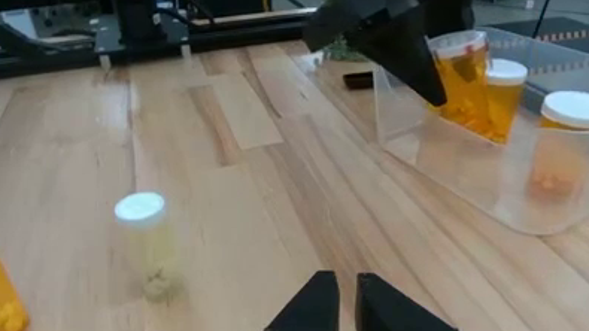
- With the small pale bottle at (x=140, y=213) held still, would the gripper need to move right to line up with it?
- no
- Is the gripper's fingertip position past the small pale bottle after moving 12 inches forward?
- yes
